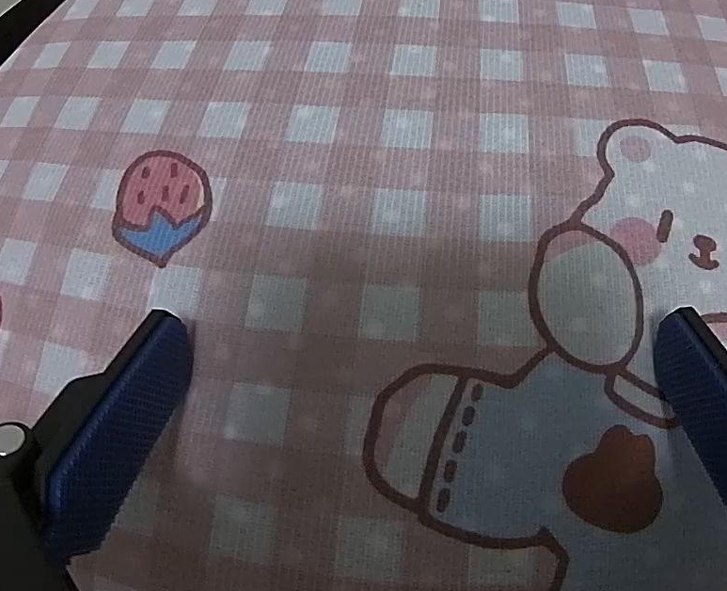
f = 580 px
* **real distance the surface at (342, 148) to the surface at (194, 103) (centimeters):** 4.5
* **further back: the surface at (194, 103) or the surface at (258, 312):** surface at (194, 103)
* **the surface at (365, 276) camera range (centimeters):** 12.3
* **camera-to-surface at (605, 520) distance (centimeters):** 9.9
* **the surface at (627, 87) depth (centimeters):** 13.8
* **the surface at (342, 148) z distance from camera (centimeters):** 13.7
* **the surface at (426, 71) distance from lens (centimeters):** 14.5
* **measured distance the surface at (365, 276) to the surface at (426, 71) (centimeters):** 6.1
